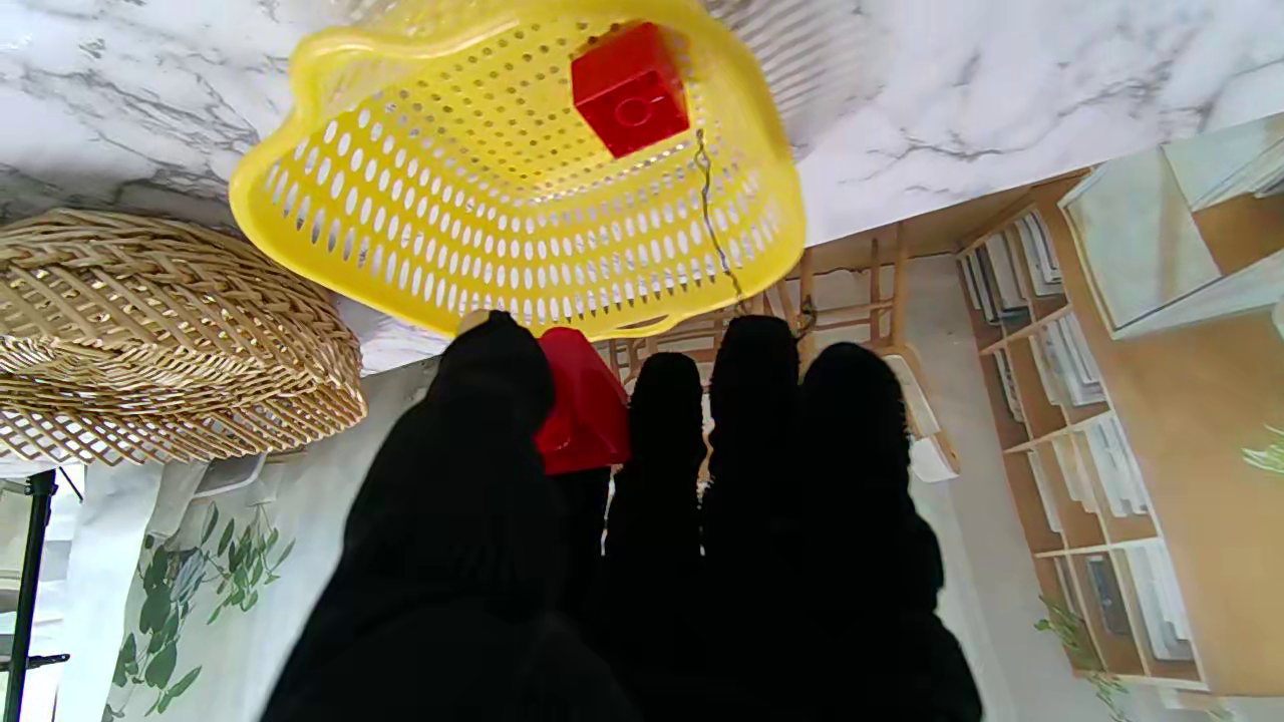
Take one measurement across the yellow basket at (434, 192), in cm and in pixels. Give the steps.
Physical span ~ 15.1 cm
Opposite edges: (237, 169), (793, 169)
Apparent span = 793 - 237 = 556 px
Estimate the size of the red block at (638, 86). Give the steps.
Physical span ~ 3.6 cm
Opposite edges: (580, 112), (676, 71)
Apparent span = sqrt((676 - 580)**2 + (112 - 71)**2) = 104 px
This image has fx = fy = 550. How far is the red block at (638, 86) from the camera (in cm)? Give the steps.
Depth = focal length * physical span / apparent span = 550 * 3.6 / 104 = 19.0 cm
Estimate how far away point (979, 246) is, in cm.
66.7
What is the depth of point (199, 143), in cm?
22.0
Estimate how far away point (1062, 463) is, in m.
0.57
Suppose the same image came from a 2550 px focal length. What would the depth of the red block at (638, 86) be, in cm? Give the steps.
Depth = focal length * physical span / apparent span = 2550 * 3.6 / 104 = 88.3 cm
